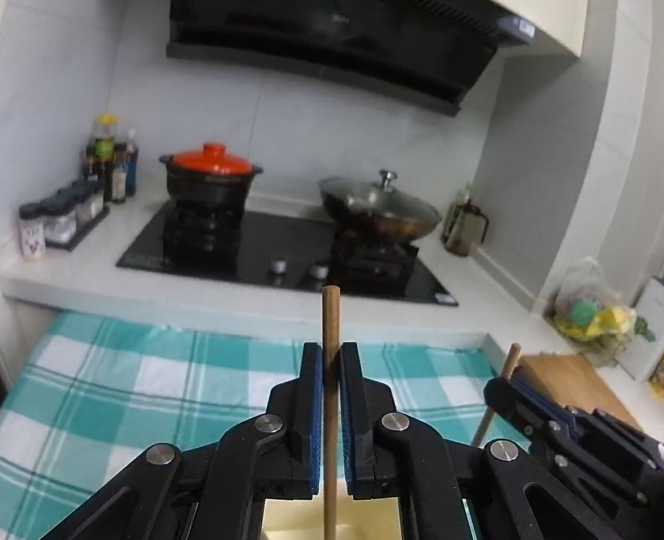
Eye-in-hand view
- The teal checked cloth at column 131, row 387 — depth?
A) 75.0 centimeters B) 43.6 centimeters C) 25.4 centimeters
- B
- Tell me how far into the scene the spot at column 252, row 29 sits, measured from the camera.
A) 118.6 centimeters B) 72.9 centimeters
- B
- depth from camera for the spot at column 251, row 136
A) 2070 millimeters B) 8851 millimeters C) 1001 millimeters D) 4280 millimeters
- C
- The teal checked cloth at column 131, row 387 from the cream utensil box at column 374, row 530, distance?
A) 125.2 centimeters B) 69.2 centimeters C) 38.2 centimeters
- C
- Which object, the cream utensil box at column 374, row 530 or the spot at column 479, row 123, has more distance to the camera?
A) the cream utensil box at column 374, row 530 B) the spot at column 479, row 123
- B
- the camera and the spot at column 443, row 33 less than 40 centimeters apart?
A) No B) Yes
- A
